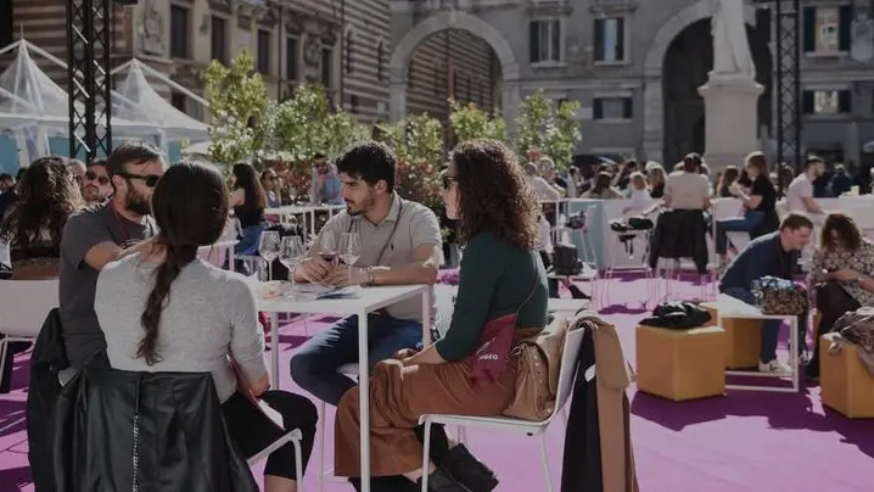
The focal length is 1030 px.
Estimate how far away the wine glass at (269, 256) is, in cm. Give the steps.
Opposite edges: (269, 230), (269, 280)
Actual size ≈ 21.9 cm
Size in pixels = 280 - 230 = 50 px
Depth = focal length × actual size / size in pixels = 1030 × 21.9 / 50 = 451.1 cm
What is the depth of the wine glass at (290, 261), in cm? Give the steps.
Opposite edges: (293, 235), (292, 281)
Actual size ≈ 19.6 cm
Size in pixels = √((293 - 292)² + (281 - 235)²) = 46 px
Depth = focal length × actual size / size in pixels = 1030 × 19.6 / 46 = 438.9 cm
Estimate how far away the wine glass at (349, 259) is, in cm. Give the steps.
Opposite edges: (349, 231), (349, 281)
Actual size ≈ 21.0 cm
Size in pixels = 281 - 231 = 50 px
Depth = focal length × actual size / size in pixels = 1030 × 21.0 / 50 = 432.6 cm
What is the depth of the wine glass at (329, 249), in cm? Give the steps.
Opposite edges: (329, 231), (329, 263)
Actual size ≈ 15.5 cm
Size in pixels = 263 - 231 = 32 px
Depth = focal length × actual size / size in pixels = 1030 × 15.5 / 32 = 498.9 cm
